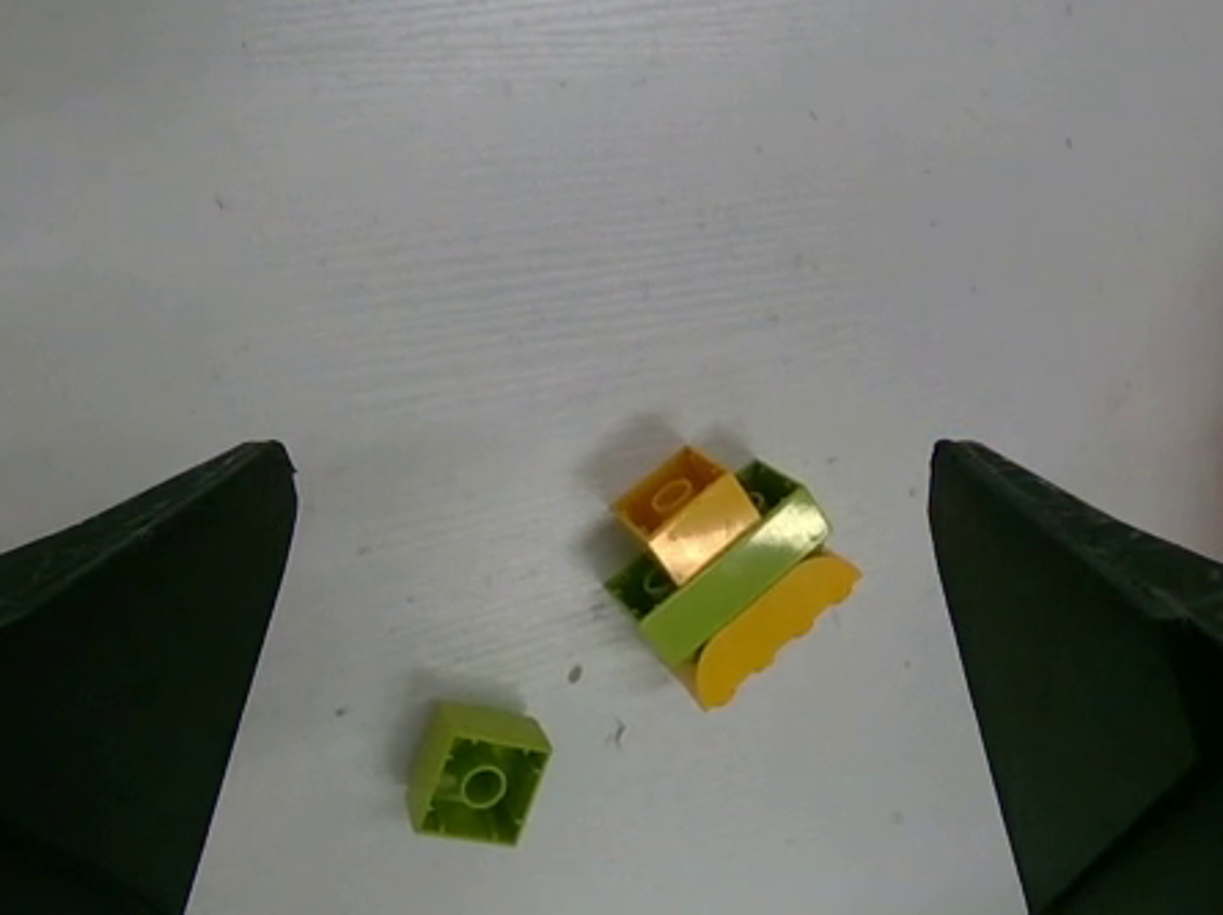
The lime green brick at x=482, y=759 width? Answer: Something like 3.6 cm.
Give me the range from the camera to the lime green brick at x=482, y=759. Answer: 30.5 cm.
